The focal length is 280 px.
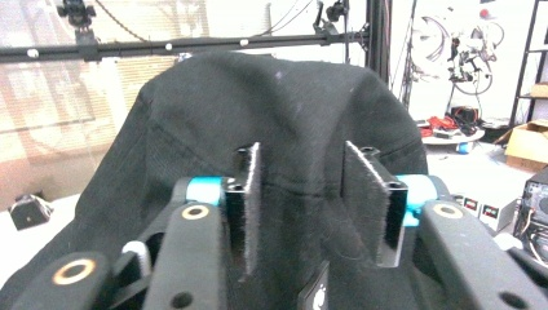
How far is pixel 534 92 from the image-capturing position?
94.95 inches

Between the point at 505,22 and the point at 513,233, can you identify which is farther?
the point at 505,22

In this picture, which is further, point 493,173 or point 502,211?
point 493,173

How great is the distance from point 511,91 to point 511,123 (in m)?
0.33

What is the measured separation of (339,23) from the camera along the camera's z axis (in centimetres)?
114.1

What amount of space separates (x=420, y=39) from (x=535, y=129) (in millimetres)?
1165

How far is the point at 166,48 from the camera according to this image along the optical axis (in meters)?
0.89

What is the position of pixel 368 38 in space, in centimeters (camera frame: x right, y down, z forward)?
(39.6, -48.5, 116.6)

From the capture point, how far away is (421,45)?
99.43 inches

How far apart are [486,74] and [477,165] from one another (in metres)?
0.88

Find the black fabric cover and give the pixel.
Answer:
(278,116)

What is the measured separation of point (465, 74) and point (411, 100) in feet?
1.62

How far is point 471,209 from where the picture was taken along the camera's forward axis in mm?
1516

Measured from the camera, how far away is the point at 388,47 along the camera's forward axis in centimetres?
118.1

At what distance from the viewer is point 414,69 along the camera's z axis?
2598mm

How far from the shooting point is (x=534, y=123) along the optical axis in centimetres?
225.2

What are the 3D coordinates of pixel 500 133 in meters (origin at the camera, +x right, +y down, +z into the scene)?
(2.188, -0.200, 2.686)
